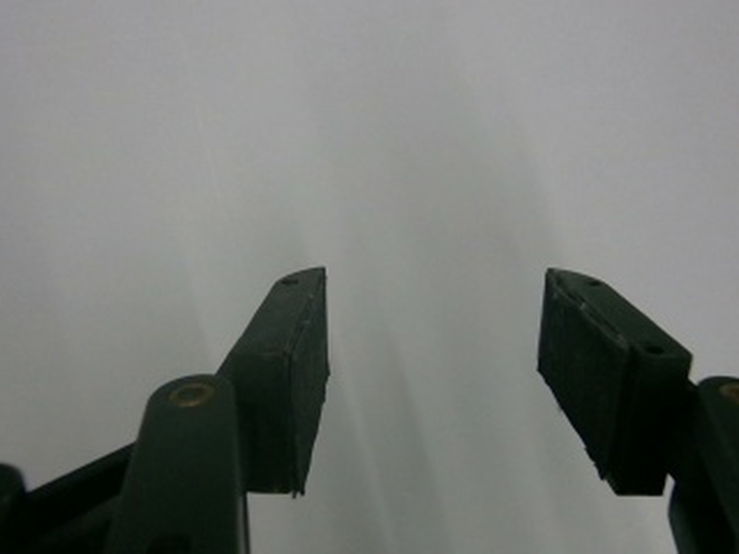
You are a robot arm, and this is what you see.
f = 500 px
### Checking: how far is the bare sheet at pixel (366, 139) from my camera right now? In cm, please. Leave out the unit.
18.7

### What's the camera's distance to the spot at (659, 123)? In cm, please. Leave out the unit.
21.0

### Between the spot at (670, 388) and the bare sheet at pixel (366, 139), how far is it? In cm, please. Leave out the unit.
14.3

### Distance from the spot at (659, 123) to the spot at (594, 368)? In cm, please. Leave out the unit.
18.0

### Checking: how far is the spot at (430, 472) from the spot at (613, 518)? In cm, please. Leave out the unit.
7.1

